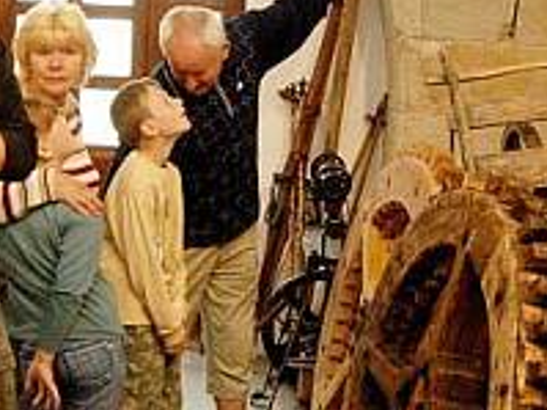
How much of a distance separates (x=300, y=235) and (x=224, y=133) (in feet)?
5.20

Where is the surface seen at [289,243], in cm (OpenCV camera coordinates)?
(8, 18, 650)

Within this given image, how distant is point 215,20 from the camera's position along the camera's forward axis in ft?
15.2

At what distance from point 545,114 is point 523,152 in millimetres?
230

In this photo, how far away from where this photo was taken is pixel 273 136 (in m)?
6.92

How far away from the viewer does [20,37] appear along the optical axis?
150 inches

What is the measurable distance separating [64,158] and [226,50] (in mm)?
1173

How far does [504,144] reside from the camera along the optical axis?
5.16m

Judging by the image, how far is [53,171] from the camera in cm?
375

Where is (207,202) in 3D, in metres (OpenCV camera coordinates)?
(-0.22, -0.01, 4.80)

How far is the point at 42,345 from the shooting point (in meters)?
3.84

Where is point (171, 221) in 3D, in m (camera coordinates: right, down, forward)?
(-0.30, 0.05, 4.18)

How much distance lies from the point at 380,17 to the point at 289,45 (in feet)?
4.14

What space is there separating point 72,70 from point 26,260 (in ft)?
1.71

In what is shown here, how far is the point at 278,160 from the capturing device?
6925 mm

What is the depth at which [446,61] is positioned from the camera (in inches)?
192

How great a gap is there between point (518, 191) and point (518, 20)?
2.49 meters

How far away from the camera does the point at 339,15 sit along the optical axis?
6.46m
